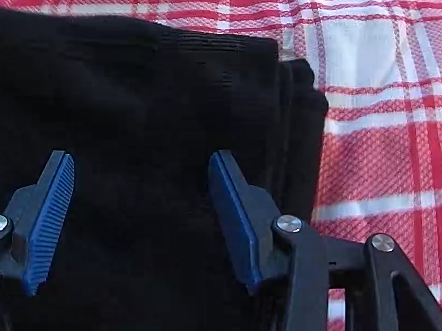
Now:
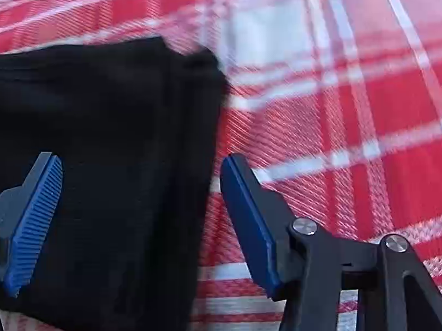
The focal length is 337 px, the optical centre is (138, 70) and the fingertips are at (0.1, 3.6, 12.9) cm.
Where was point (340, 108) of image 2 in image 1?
[428, 148]
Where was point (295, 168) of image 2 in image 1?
[387, 203]
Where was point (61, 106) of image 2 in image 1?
[129, 97]
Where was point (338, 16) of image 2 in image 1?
[424, 49]
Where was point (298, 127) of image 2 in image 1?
[390, 162]
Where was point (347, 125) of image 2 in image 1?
[434, 166]
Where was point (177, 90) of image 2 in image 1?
[289, 107]
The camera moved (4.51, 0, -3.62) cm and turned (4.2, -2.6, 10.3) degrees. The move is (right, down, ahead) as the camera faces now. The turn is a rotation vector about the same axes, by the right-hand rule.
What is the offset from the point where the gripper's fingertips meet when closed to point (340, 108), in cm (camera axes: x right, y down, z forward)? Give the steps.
In image 1: (428, 148)
Lens distortion: too large to triangulate
Depth ≈ 13.0 cm
Right of the camera ≈ 9.0 cm
Down from the camera ≈ 1.7 cm
From the fingertips = (right, down, depth) − fingertips = (9.0, 1.7, 13.0) − (0.1, 3.6, 12.9) = (8.9, -1.9, 0.1) cm
Is that point where the fingertips would close? no
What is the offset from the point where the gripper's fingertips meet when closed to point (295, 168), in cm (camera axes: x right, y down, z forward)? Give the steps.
In image 1: (387, 203)
Lens distortion: too large to triangulate
Depth ≈ 12.4 cm
Right of the camera ≈ 6.5 cm
Down from the camera ≈ 4.0 cm
From the fingertips = (right, down, depth) − fingertips = (6.5, 4.0, 12.4) − (0.1, 3.6, 12.9) = (6.4, 0.4, -0.5) cm
Is that point where the fingertips would close? no
